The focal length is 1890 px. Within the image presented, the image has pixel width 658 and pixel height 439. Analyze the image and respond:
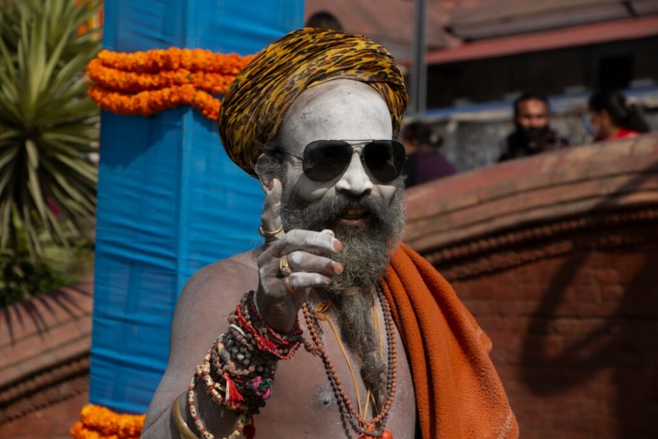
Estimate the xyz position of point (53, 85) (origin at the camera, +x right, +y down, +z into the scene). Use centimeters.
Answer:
(-213, -103, 1464)

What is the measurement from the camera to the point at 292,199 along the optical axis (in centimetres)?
538

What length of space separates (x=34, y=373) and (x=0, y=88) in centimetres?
263

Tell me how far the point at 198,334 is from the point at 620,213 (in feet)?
24.2

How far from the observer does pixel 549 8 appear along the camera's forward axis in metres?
27.7

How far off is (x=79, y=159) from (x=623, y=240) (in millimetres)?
4752

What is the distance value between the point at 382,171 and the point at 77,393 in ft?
26.9

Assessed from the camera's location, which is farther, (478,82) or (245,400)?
(478,82)

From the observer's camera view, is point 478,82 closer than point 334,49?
No

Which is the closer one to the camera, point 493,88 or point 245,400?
point 245,400

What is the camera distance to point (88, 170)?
14.5 m

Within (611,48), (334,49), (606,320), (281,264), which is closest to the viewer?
(281,264)

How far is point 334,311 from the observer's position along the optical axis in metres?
5.45

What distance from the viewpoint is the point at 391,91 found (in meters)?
5.70

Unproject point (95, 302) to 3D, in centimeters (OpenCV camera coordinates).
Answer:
(-85, 30, 691)

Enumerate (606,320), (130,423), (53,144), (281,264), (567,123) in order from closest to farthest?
(281,264) < (130,423) < (606,320) < (53,144) < (567,123)

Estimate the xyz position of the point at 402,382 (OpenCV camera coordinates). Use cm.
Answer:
(21, 47, 544)

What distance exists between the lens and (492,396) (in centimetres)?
557

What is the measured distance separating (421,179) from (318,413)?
9.83 m

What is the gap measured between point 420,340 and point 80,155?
31.6ft

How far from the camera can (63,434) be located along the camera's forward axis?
13.2 m

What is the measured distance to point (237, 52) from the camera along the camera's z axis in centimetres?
677

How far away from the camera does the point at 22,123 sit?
46.8 ft
